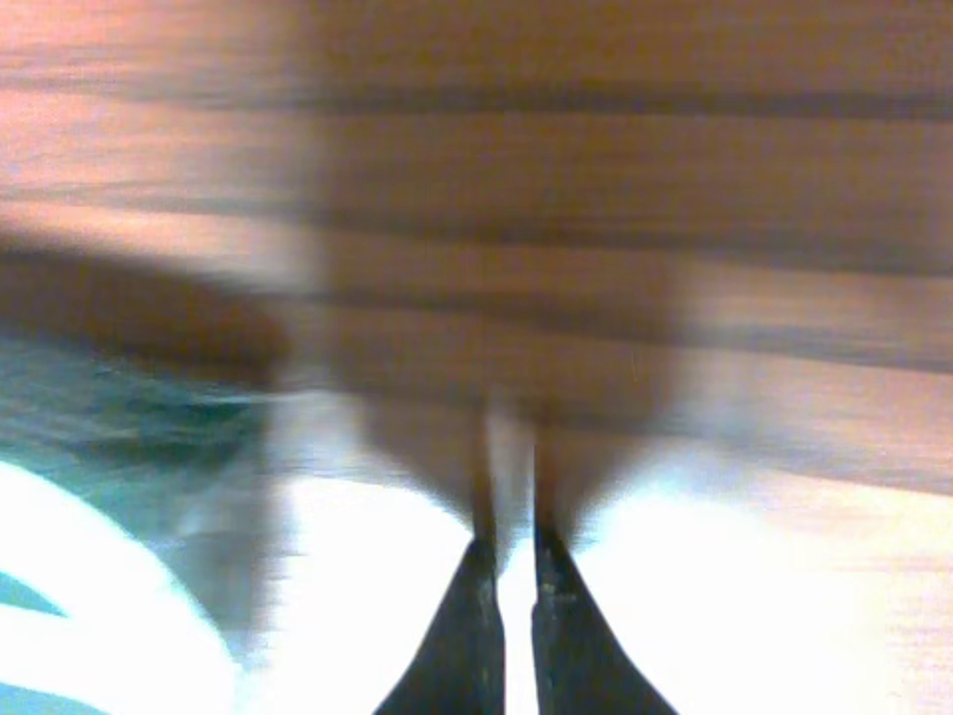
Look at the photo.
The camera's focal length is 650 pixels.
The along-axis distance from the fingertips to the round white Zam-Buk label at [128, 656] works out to 0.4 inches.
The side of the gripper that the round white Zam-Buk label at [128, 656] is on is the left.
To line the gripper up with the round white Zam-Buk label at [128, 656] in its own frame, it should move 2.6 inches left and 1.0 inches down.
